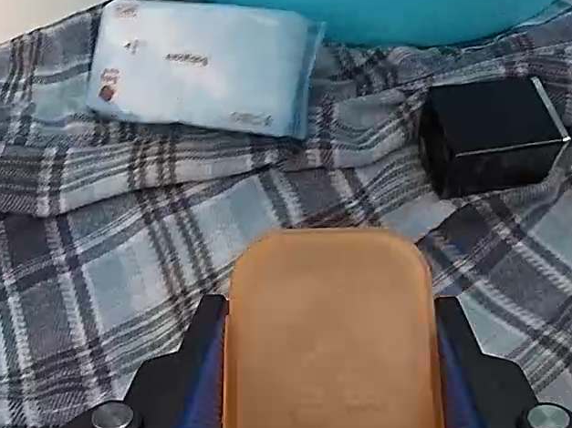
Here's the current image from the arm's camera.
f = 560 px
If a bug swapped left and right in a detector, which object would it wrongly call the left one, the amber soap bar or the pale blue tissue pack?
the amber soap bar

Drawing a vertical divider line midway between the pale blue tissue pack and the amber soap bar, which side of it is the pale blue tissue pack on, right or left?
left

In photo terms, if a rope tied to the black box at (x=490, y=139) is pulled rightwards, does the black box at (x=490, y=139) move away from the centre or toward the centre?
away from the centre

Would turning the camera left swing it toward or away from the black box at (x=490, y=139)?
away from

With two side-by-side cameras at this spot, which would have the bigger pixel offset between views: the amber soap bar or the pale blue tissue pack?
the amber soap bar

